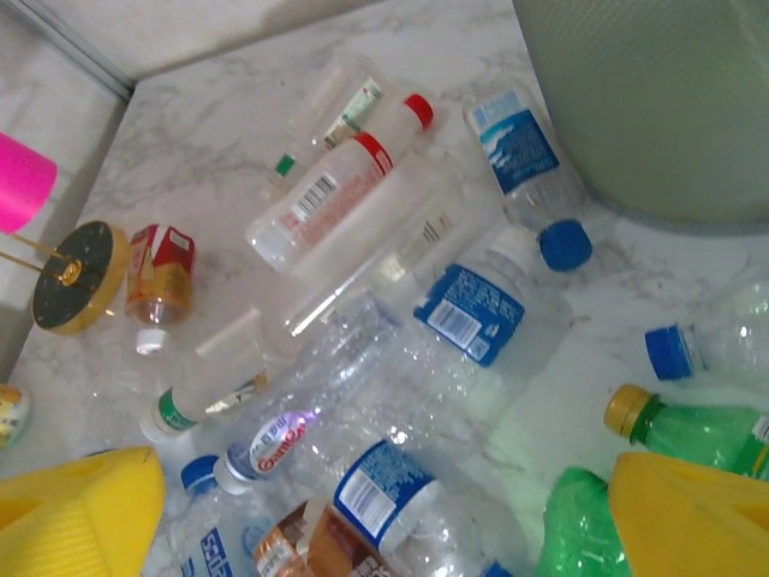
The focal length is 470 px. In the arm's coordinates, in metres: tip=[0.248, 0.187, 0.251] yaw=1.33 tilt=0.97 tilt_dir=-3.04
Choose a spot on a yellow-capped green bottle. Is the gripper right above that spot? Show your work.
Yellow-capped green bottle: at (722, 438)
Where the gripper would land: (551, 508)
Error right in the image ≈ 0.084 m
Error up in the image ≈ 0.029 m
Image right, in the arm's axes = (cos(yaw), sin(yaw)) = (cos(1.33), sin(1.33)) = (0.238, 0.971)
Image up, in the arm's axes = (-sin(yaw), cos(yaw)) = (-0.971, 0.238)
Move = error right · image right + error up · image up = 0.084 · (0.238, 0.971) + 0.029 · (-0.971, 0.238) = (-0.008, 0.088) m
Goal = tip + move = (0.248, 0.187) + (-0.008, 0.088) = (0.240, 0.275) m
Distance to move = √((-0.008)² + 0.088²) = 0.088 m
Lined up (within 0.02 m)? 0.088 ≥ 0.02, so no
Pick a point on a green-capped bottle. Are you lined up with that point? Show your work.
Green-capped bottle: at (583, 546)
Where the gripper would land: (551, 508)
Error right in the image ≈ 0.014 m
Error up in the image ≈ -0.017 m
Image right, in the arm's axes = (cos(yaw), sin(yaw)) = (cos(1.33), sin(1.33)) = (0.238, 0.971)
Image up, in the arm's axes = (-sin(yaw), cos(yaw)) = (-0.971, 0.238)
Move = error right · image right + error up · image up = 0.014 · (0.238, 0.971) + (-0.017) · (-0.971, 0.238) = (0.020, 0.010) m
Goal = tip + move = (0.248, 0.187) + (0.020, 0.010) = (0.268, 0.197) m
Distance to move = √(0.020² + 0.010²) = 0.022 m
Lined up (within 0.02 m)? 0.022 ≥ 0.02, so no
